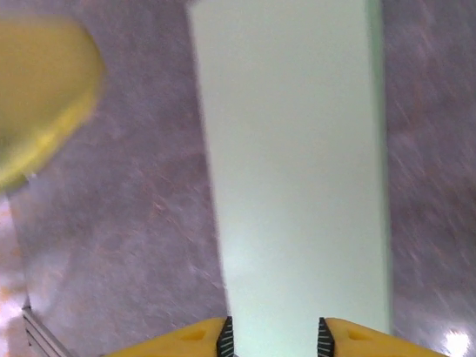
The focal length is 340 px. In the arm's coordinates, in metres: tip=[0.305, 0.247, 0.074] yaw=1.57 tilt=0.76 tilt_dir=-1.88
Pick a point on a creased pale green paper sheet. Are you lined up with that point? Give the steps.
Creased pale green paper sheet: pixel (291, 69)
Spot straight below the gripper: (375, 268)
Error right in the image ≈ -0.043 m
Error up in the image ≈ 0.078 m
Image right, in the arm's axes = (cos(yaw), sin(yaw)) = (cos(1.57), sin(1.57)) = (0.001, 1.000)
Image up, in the arm's axes = (-sin(yaw), cos(yaw)) = (-1.000, 0.001)
Move = error right × image right + error up × image up = -0.043 × (0.001, 1.000) + 0.078 × (-1.000, 0.001) = (-0.078, -0.043) m
New position = tip + move = (0.305, 0.247) + (-0.078, -0.043) = (0.227, 0.204) m
Distance to move = √((-0.078)² + (-0.043)²) = 0.089 m
Lined up (within 0.02 m)? 0.089 ≥ 0.02, so no
